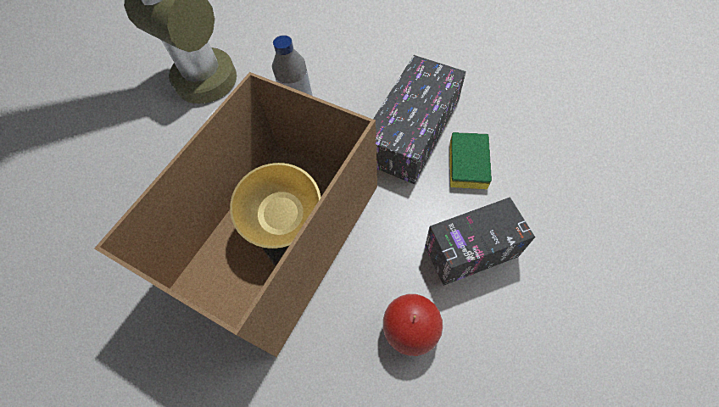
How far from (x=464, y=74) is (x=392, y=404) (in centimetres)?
52.0

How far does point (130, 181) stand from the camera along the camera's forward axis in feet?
2.275

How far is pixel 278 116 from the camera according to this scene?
0.620 meters

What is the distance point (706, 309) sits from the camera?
544 millimetres

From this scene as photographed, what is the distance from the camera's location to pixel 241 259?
0.610 metres

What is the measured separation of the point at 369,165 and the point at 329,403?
0.320 meters

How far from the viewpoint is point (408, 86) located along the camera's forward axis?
0.668 metres

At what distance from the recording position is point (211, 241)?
62.8cm

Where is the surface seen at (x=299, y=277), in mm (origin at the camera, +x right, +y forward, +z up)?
(-74, 495, -92)

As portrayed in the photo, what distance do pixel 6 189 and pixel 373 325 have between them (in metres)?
0.681

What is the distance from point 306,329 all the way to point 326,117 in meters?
0.297

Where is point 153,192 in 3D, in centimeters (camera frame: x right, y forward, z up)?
(-25.1, 48.6, 1.4)

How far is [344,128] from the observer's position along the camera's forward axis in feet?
1.820

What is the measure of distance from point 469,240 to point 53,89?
0.861 m

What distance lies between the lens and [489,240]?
527 mm

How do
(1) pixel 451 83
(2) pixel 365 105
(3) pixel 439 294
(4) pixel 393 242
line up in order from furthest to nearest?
(2) pixel 365 105, (1) pixel 451 83, (4) pixel 393 242, (3) pixel 439 294

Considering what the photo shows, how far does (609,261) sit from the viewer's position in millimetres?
582

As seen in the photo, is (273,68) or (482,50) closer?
(273,68)

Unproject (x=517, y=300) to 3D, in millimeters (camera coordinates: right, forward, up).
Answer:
(223, 563, -137)

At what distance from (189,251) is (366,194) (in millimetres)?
281

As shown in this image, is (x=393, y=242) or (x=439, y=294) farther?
(x=393, y=242)

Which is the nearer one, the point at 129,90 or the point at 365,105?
the point at 365,105

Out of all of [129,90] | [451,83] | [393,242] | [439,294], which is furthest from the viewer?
[129,90]
